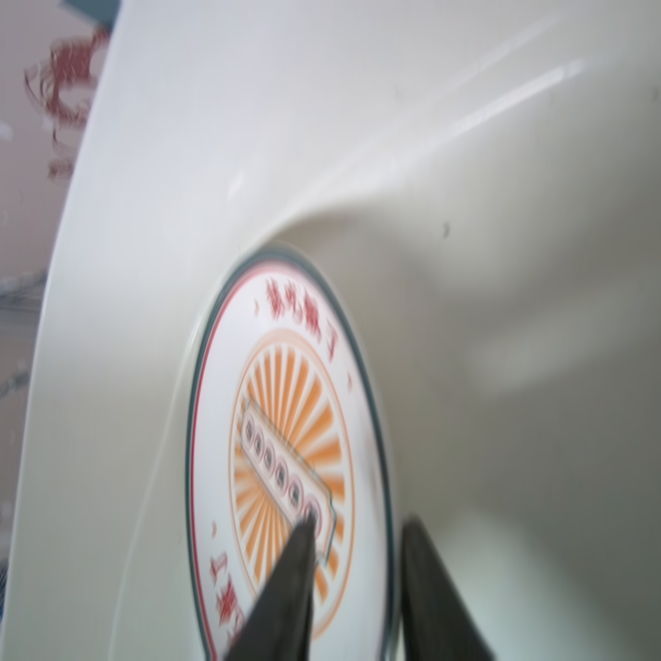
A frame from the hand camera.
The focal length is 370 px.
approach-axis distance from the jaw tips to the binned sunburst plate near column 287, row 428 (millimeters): 59
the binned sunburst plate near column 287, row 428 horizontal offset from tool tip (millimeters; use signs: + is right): -29
